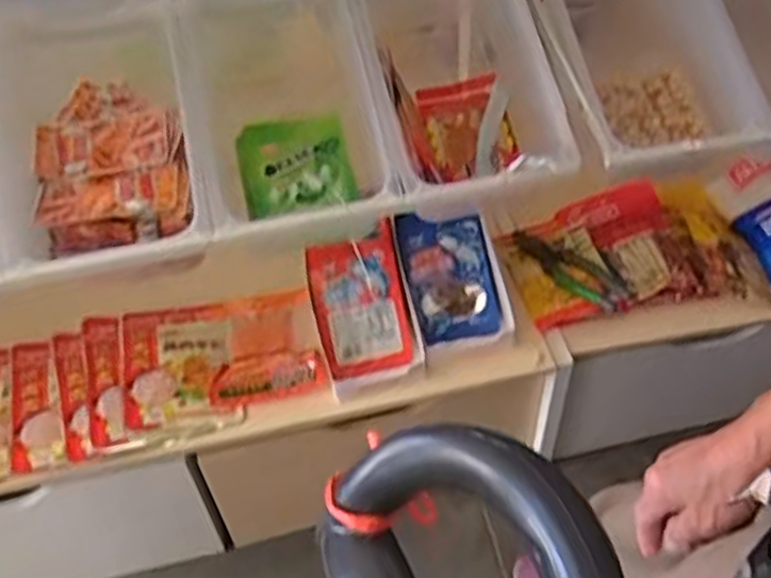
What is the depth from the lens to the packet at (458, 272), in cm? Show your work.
Opposite edges: (412, 213), (443, 345)
True span parallel to the image plane ≈ 18.5 cm
Apparent span = √((443 − 412)² + (345 − 213)²) = 136 px
Focal length ≈ 800 px
Distance = focal length × true span / apparent span = 800 × 18.5 / 136 = 108.8 cm
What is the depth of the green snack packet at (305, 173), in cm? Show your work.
Opposite edges: (240, 175), (349, 153)
True span parallel to the image plane ≈ 13.4 cm
Apparent span = √((349 − 240)² + (175 − 153)²) = 111 px
Distance = focal length × true span / apparent span = 800 × 13.4 / 111 = 96.6 cm
